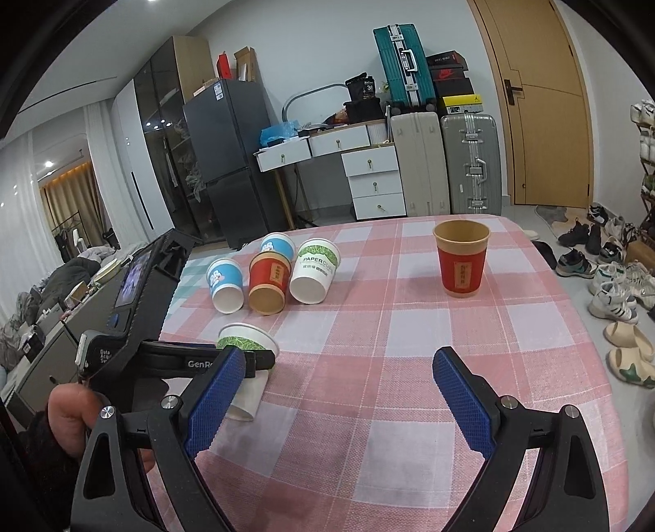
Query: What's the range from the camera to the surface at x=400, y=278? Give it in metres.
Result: 0.376
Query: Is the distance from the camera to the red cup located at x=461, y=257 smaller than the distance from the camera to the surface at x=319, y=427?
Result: no
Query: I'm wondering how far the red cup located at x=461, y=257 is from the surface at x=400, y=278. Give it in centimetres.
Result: 12.1
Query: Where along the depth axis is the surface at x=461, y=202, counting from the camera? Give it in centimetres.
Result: 141.5
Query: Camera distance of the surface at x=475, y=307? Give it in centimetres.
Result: 28.2
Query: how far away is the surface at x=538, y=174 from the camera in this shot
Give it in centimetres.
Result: 149.1
